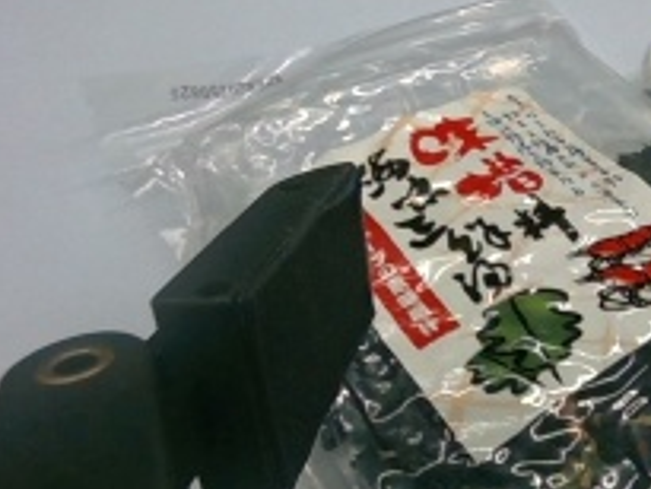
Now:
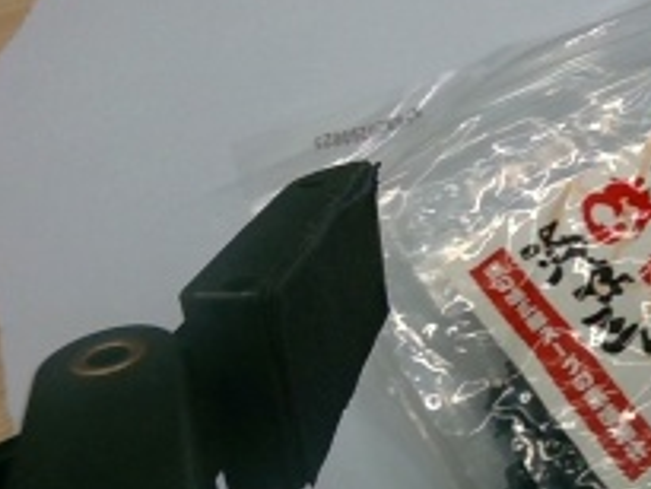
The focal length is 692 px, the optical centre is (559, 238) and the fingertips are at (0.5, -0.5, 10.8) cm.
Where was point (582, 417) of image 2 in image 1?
[382, 300]
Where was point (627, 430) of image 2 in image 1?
[422, 309]
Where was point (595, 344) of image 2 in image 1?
[404, 242]
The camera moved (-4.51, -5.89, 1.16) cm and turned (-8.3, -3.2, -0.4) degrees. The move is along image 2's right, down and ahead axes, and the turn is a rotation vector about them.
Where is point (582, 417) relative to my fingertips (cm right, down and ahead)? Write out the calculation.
In image 1: (382, 300)
Lens distortion: small
With the camera's turn undone = (382, 300) rotated by (8.3, 3.2, 0.4) degrees = (423, 198)
Parallax in y = 198 - 417 = -219 px
Pixels from centre = 198 - 238 = -40 px
Depth = (focal length * move down - pixels from centre * move ahead) / parallax = (692 * (-5.89) - (-40) * 1.16) / (-219) = (-4075.88 - (-46.4)) / (-219) = -4029.48 / (-219) = 18.4 cm
Right of the camera = (x - centre x) * depth / focal length = (582 - 559) * 18.4 / 692 = 0.6 cm
Down from the camera = (y - centre y) * depth / focal length = (417 - 238) * 18.4 / 692 = 4.8 cm
Offset = (right, down, depth) - fingertips = (0.6, 4.8, 18.4) - (0.5, -0.5, 10.8) = (0.1, 5.3, 7.6) cm
Is that point where the fingertips would close? no
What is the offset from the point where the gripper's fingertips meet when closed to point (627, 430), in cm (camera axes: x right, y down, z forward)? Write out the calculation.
In image 1: (422, 309)
Lens distortion: small
With the camera's turn undone = (422, 309) rotated by (8.3, 3.2, 0.4) degrees = (462, 207)
Parallax in y = 207 - 430 = -223 px
Pixels from centre = 207 - 238 = -31 px
Depth = (focal length * move down - pixels from centre * move ahead) / parallax = (692 * (-5.89) - (-31) * 1.16) / (-223) = (-4075.88 - (-35.96)) / (-223) = -4039.92 / (-223) = 18.1 cm
Right of the camera = (x - centre x) * depth / focal length = (627 - 559) * 18.1 / 692 = 1.8 cm
Down from the camera = (y - centre y) * depth / focal length = (430 - 238) * 18.1 / 692 = 5.0 cm
Offset = (right, down, depth) - fingertips = (1.8, 5.0, 18.1) - (0.5, -0.5, 10.8) = (1.3, 5.5, 7.3) cm
Is that point where the fingertips would close? no
